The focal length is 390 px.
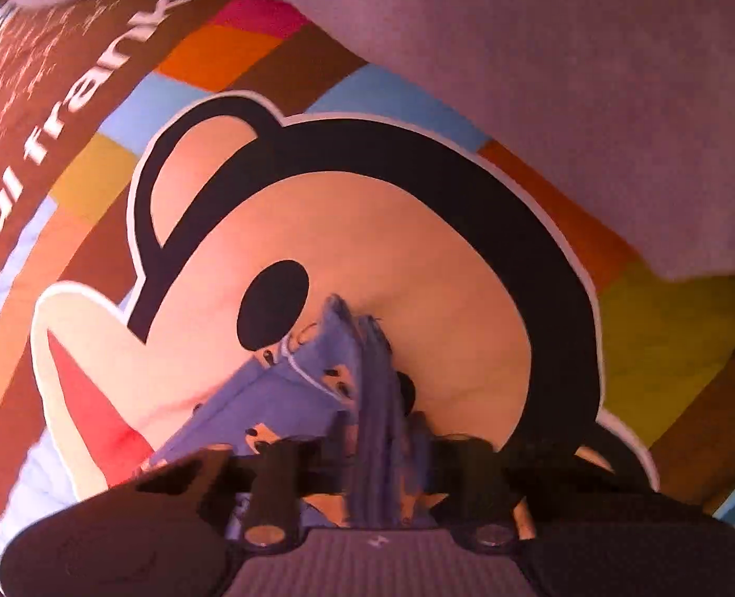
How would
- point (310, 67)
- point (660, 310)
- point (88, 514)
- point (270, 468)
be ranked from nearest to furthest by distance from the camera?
point (88, 514), point (270, 468), point (660, 310), point (310, 67)

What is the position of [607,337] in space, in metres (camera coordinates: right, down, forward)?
(0.103, 0.015, 0.143)

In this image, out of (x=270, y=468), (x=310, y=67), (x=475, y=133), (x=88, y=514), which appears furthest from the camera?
(x=310, y=67)

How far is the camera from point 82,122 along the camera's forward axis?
0.23m

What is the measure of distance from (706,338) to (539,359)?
92 mm

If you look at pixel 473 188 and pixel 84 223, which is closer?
pixel 473 188

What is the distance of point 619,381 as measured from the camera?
0.456 feet

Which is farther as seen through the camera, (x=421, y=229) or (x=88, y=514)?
(x=421, y=229)

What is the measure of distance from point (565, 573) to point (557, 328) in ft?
0.39

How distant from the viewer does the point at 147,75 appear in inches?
8.68

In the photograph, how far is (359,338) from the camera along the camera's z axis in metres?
0.15

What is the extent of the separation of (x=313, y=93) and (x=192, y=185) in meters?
0.08

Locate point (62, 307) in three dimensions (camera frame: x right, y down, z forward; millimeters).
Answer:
(-206, 2, 203)

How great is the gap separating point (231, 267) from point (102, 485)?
0.16 metres

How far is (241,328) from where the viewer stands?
0.17m

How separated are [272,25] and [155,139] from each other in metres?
0.10

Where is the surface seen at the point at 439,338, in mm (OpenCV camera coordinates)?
(30, 17, 158)

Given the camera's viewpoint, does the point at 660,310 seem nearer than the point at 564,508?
No

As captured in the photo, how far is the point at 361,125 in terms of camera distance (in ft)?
0.59

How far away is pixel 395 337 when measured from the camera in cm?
16.2

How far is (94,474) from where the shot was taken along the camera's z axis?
0.18 m

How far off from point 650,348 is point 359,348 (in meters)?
0.13

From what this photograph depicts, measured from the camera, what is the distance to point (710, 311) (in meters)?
0.13
